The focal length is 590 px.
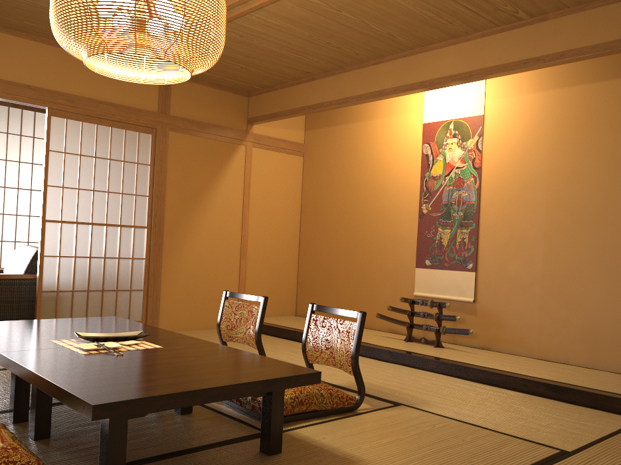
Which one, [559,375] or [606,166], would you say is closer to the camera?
[559,375]

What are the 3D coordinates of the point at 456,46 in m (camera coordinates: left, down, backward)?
(-1.09, -1.39, -4.42)

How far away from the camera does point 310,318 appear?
3571 millimetres

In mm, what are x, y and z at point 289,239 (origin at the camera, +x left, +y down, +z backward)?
(243, 84, -6714)

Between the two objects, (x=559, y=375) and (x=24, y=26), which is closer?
(x=559, y=375)

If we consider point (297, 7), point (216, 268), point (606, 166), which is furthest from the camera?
point (216, 268)

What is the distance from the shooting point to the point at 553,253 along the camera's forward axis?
183 inches

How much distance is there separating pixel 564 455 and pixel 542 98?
306cm

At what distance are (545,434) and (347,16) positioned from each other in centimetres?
293

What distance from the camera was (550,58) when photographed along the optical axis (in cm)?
389

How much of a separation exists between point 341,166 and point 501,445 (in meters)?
4.06

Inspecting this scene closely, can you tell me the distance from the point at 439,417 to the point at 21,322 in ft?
8.10

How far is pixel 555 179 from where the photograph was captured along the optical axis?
466cm

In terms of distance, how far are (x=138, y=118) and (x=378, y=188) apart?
242cm

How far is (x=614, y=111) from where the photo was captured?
14.3 feet

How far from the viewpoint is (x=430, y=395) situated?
3666 millimetres

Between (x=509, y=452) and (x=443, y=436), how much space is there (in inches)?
12.1

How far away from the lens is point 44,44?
15.9 ft

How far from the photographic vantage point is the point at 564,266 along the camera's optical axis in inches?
180

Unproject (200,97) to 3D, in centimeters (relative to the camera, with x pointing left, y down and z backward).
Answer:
(109, -134, -589)

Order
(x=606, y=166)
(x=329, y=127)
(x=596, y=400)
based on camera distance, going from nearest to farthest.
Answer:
(x=596, y=400) → (x=606, y=166) → (x=329, y=127)

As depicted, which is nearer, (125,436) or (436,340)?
(125,436)

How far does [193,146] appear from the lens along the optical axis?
5.84 meters
